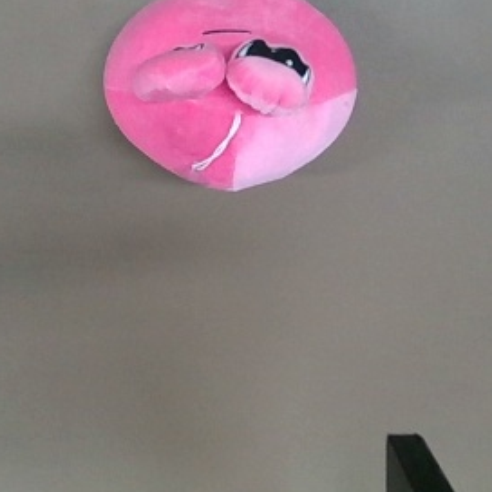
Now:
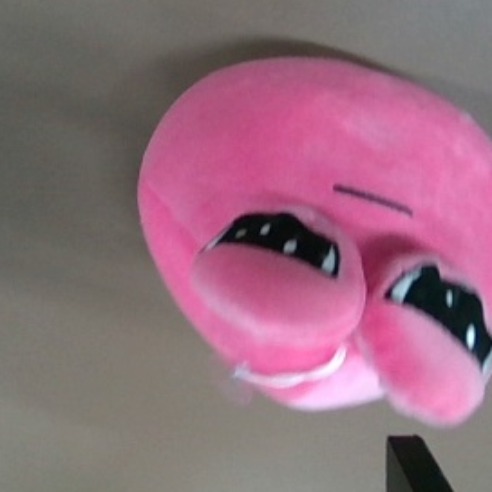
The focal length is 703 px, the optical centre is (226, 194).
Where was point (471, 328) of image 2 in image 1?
[289, 59]
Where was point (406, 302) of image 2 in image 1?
[246, 55]
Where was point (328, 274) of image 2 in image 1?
[196, 50]
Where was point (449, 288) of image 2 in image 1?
[273, 48]
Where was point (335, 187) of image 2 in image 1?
[203, 33]
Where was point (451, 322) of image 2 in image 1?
[274, 57]
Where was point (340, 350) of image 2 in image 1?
[236, 115]
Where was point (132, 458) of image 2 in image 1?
[185, 345]
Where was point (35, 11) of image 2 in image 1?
[17, 40]
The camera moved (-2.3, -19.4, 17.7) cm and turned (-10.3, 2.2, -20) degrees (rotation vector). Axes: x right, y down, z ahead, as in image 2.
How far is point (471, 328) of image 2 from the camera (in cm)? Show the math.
Same point in image 1: (289, 59)
Lens distortion: small
With the camera's turn undone = (289, 59) rotated by (10.3, -2.2, 20) degrees = (332, -48)
Disparity in y = -48 - 328 = -376 px
Pixels from centre = -48 - 194 = -242 px
Depth = (focal length · move down - pixels from centre · move ahead) / disparity = (703 · (-19.4) - (-242) · 17.7) / (-376) = (-13638.2 - (-4283.4)) / (-376) = -9354.8 / (-376) = 24.9 cm
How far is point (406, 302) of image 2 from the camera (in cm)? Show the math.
Same point in image 1: (246, 55)
Lens distortion: small
With the camera's turn undone = (246, 55) rotated by (10.3, -2.2, 20) degrees = (291, -68)
Disparity in y = -68 - 302 = -370 px
Pixels from centre = -68 - 194 = -262 px
Depth = (focal length · move down - pixels from centre · move ahead) / disparity = (703 · (-19.4) - (-262) · 17.7) / (-370) = (-13638.2 - (-4637.4)) / (-370) = -9000.8 / (-370) = 24.3 cm
